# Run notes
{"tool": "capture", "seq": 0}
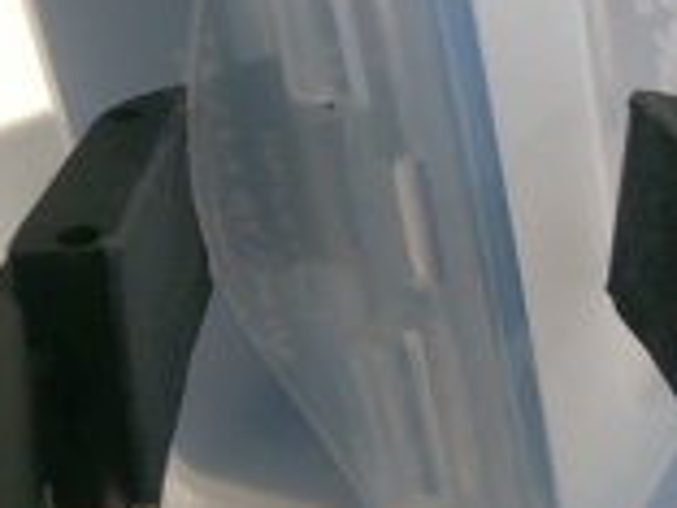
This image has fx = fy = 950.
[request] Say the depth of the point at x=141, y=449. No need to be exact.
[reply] Approximately 8 cm
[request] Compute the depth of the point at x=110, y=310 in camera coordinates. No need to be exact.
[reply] Approximately 8 cm
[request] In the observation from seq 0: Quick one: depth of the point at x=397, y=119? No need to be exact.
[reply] Approximately 10 cm
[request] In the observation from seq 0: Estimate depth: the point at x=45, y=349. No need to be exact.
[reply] Approximately 8 cm
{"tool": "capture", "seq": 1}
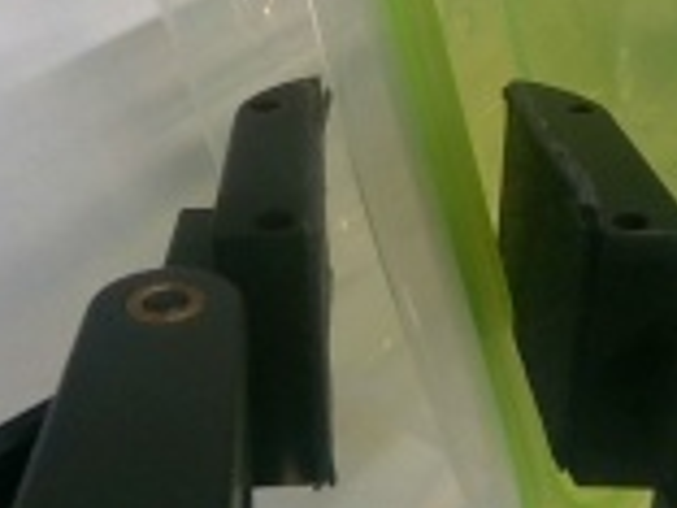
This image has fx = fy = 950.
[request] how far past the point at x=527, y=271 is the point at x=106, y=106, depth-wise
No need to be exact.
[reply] Approximately 5 cm
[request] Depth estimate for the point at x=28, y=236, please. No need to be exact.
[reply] Approximately 13 cm
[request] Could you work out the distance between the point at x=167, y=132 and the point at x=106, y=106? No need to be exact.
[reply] Approximately 1 cm
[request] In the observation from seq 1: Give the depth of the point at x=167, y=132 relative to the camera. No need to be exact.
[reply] Approximately 15 cm
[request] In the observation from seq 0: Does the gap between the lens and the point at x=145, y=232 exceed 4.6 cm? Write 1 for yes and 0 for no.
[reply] 1
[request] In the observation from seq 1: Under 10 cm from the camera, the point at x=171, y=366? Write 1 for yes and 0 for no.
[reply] 1
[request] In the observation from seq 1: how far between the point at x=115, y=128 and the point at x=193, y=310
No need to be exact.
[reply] Approximately 8 cm
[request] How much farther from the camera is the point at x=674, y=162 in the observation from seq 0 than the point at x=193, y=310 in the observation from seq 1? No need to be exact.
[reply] 2 cm
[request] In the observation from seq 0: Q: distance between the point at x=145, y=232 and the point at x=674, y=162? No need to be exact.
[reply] Approximately 5 cm
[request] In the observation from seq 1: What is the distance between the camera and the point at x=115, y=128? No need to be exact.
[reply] Approximately 15 cm
